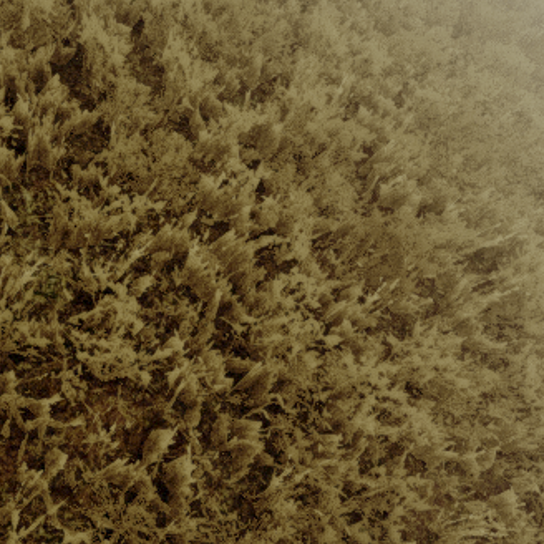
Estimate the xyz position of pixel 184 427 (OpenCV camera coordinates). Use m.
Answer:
(-0.53, 0.87, 3.17)

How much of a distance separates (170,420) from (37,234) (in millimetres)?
1446

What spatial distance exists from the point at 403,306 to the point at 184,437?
208cm

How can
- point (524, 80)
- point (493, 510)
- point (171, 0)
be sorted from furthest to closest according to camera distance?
point (524, 80), point (171, 0), point (493, 510)

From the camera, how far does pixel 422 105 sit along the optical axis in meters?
5.92

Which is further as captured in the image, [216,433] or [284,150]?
[284,150]

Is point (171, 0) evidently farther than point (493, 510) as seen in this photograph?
Yes

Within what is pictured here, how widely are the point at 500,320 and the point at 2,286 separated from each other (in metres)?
4.20

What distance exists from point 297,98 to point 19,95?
2.30 metres

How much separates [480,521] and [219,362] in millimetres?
2019

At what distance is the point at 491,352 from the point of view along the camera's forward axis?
486cm

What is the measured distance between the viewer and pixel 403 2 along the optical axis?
7.02m

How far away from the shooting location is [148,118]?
4085 mm

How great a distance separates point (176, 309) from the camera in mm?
3604

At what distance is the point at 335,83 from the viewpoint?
217 inches

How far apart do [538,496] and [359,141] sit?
2.92m

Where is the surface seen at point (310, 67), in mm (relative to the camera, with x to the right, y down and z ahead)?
(373, -2053, 5183)

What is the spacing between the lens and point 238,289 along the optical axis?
3834mm

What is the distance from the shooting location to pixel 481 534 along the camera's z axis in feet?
11.9

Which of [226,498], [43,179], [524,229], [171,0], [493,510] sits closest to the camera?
[226,498]

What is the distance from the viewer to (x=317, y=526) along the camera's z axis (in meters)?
3.11

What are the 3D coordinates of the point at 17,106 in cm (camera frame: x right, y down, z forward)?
(-179, -116, 339)

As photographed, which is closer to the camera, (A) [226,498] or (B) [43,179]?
(A) [226,498]
